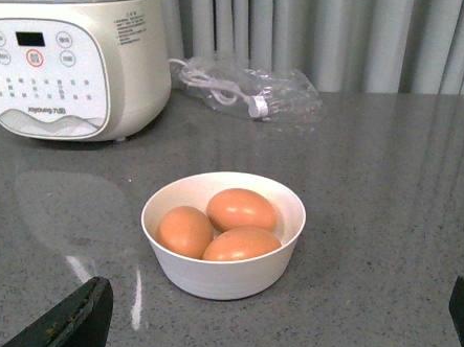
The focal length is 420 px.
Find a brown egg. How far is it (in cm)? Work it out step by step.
Position in the image: (242, 243)
Edge pixels: (205, 250), (275, 236)
Apparent size = √((275 − 205)² + (250 − 236)²) = 71 px
Physical size ≈ 4.9 cm
Distance = focal length × physical size / apparent size = 420 × 4.9 / 71 = 29.0 cm
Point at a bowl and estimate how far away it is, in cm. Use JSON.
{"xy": [244, 278], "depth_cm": 27.0}
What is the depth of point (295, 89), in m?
0.597
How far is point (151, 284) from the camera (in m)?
0.303
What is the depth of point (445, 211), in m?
0.390
